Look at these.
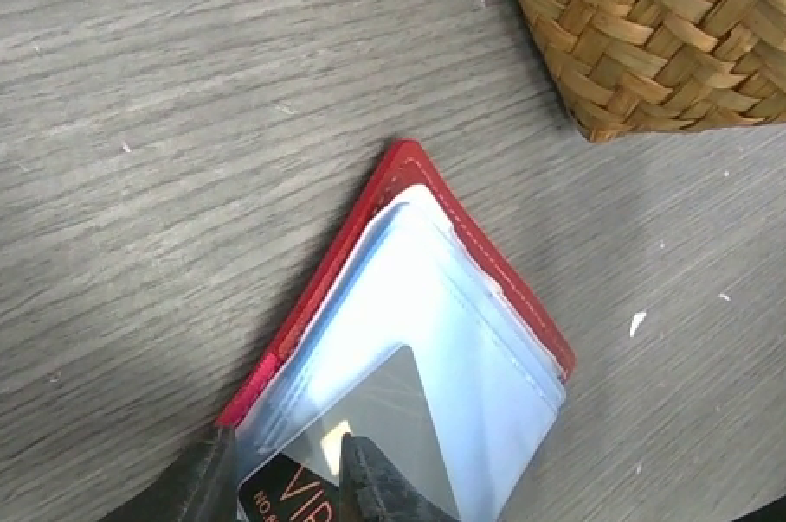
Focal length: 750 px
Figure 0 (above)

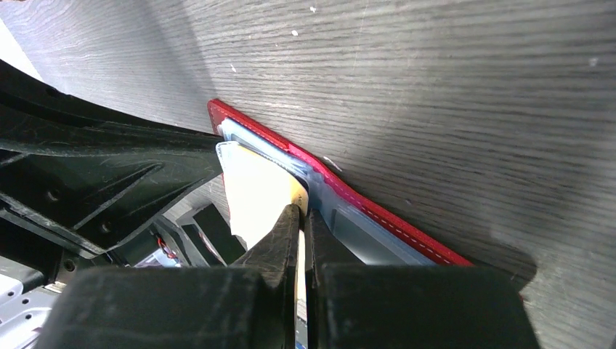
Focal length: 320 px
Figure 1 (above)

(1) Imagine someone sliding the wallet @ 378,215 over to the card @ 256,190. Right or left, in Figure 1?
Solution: left
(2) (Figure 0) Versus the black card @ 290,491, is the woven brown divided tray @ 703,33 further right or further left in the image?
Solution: right
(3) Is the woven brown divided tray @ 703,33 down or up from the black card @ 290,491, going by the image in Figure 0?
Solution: up
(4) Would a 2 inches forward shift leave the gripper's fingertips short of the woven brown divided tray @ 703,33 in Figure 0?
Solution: yes
